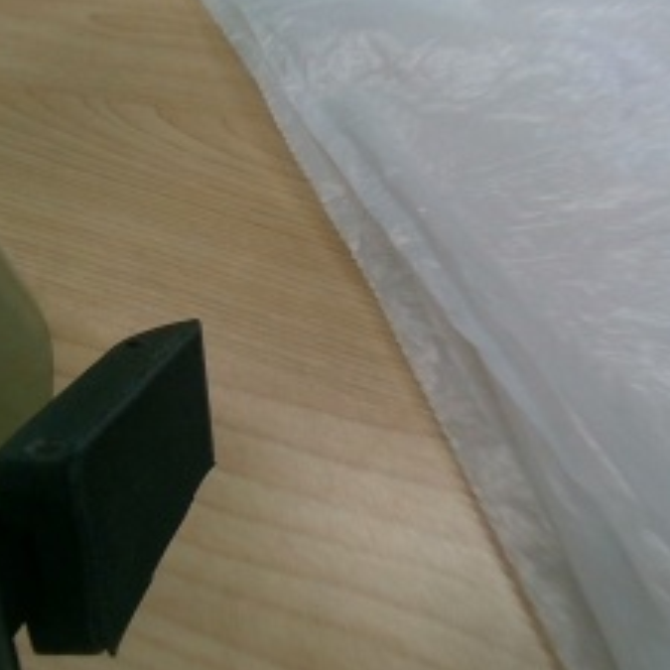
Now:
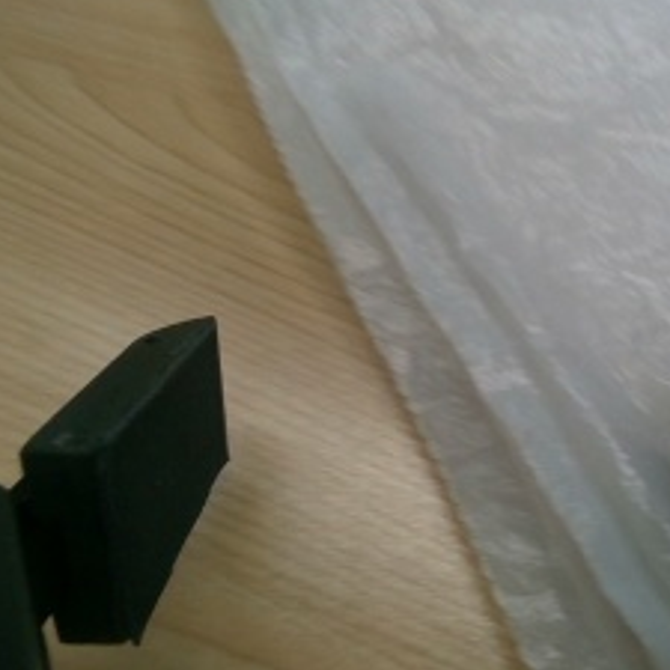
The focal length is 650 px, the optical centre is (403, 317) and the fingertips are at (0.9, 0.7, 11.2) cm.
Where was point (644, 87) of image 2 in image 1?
[517, 87]
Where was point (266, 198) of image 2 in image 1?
[280, 172]
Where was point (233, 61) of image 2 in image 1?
[255, 89]
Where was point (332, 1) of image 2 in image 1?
[316, 50]
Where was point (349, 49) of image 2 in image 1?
[327, 77]
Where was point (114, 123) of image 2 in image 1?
[182, 135]
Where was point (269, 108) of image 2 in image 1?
[278, 113]
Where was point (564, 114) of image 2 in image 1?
[464, 108]
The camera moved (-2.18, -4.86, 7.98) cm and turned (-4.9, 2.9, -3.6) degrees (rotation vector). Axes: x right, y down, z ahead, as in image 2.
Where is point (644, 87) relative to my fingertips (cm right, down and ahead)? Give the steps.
Match in image 1: (517, 87)
Lens distortion: small
Without the rotation = (517, 87) rotated by (4.9, -2.9, 3.6) degrees = (503, 31)
Shift in x = 503 - 644 = -141 px
Pixels from centre = 503 - 403 = 100 px
Depth = (focal length * move right - pixels from centre * move ahead) / shift = (650 * (-2.18) - 100 * 7.98) / (-141) = (-1417 - 798) / (-141) = -2215 / (-141) = 15.7 cm
Right of the camera = (x - centre x) * depth / focal length = (644 - 403) * 15.7 / 650 = 5.8 cm
Down from the camera = (y - centre y) * depth / focal length = (87 - 317) * 15.7 / 650 = -5.6 cm
From the fingertips = (right, down, depth) - fingertips = (5.8, -5.6, 15.7) - (0.9, 0.7, 11.2) = (4.9, -6.3, 4.5) cm
Between the fingers? no
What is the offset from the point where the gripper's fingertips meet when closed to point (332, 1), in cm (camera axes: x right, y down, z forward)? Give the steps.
Match in image 1: (316, 50)
Lens distortion: small
Without the rotation = (316, 50) rotated by (4.9, -2.9, 3.6) degrees = (298, -26)
Shift in x = 298 - 332 = -34 px
Pixels from centre = 298 - 403 = -105 px
Depth = (focal length * move right - pixels from centre * move ahead) / shift = (650 * (-2.18) - (-105) * 7.98) / (-34) = (-1417 - (-837.9)) / (-34) = -579.1 / (-34) = 17.0 cm
Right of the camera = (x - centre x) * depth / focal length = (332 - 403) * 17.0 / 650 = -1.9 cm
Down from the camera = (y - centre y) * depth / focal length = (1 - 317) * 17.0 / 650 = -8.3 cm
From the fingertips = (right, down, depth) - fingertips = (-1.9, -8.3, 17.0) - (0.9, 0.7, 11.2) = (-2.8, -9.0, 5.8) cm
Between the fingers? no
